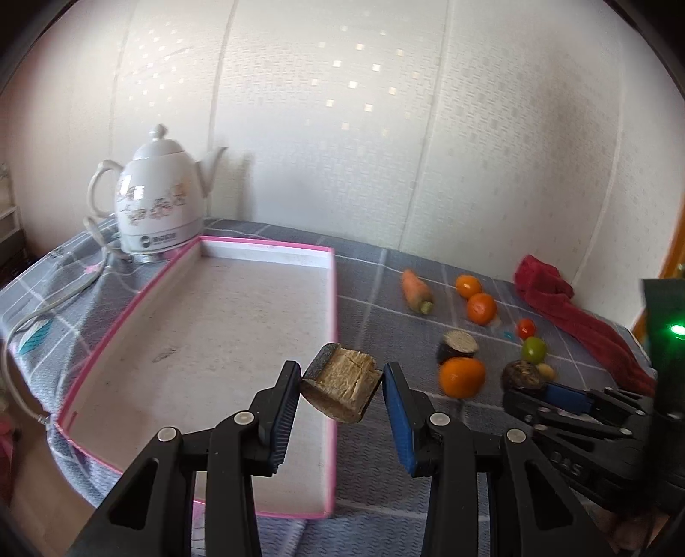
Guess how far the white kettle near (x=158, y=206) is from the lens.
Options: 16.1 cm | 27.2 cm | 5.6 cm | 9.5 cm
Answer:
27.2 cm
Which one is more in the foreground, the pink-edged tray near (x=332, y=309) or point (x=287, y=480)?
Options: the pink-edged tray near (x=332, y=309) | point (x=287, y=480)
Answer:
point (x=287, y=480)
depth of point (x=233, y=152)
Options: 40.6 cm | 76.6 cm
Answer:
40.6 cm
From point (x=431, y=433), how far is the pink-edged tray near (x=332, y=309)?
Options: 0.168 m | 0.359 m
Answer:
0.168 m
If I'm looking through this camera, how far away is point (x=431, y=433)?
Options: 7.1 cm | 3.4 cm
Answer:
7.1 cm
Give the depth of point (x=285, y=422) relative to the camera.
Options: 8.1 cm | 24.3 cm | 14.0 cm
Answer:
8.1 cm
